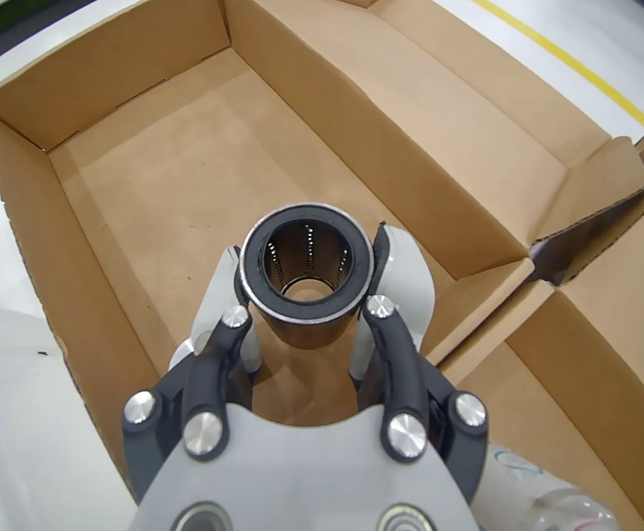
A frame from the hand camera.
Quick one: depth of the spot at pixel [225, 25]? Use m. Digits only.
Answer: 0.233
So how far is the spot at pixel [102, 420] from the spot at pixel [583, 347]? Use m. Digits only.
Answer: 0.239
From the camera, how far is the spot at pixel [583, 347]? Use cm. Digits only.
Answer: 14.0
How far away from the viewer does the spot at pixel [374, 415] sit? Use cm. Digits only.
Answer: 6.4
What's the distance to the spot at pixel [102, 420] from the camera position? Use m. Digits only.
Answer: 0.118
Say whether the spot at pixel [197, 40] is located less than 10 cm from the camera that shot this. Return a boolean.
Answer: False
